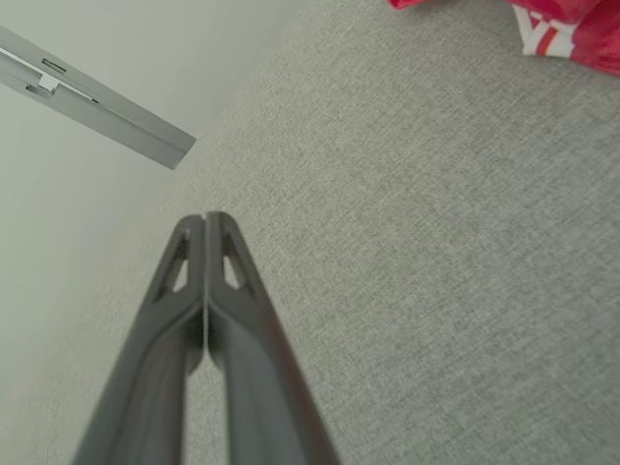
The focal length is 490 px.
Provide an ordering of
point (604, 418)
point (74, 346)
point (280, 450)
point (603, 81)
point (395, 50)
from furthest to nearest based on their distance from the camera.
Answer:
point (74, 346), point (395, 50), point (603, 81), point (604, 418), point (280, 450)

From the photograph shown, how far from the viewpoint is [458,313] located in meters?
0.188

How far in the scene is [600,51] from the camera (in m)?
0.172

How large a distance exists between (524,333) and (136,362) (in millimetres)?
138

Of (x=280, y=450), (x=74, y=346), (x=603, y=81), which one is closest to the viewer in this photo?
(x=280, y=450)

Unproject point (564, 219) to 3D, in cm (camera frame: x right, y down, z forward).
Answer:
(7.9, -0.5, 17.7)

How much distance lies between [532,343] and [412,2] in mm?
166

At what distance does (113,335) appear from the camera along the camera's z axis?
0.388 metres

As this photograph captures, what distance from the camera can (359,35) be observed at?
0.306 meters

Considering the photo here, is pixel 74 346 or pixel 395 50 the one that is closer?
pixel 395 50

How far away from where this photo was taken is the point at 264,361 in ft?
0.235

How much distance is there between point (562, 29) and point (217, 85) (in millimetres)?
589

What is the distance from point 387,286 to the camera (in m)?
0.212

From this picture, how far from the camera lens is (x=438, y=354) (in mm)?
188

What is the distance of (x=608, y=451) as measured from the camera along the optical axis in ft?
0.491

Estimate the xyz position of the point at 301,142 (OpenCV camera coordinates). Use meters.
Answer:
(-0.005, -0.055, 0.299)

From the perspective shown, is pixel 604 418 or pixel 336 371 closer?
pixel 604 418

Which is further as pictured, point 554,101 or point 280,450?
point 554,101

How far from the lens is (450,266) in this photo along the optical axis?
0.197m

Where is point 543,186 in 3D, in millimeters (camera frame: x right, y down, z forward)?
(76, -16, 184)

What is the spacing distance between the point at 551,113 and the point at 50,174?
2.456 ft

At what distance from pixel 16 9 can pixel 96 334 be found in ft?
1.518

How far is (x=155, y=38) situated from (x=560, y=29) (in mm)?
579
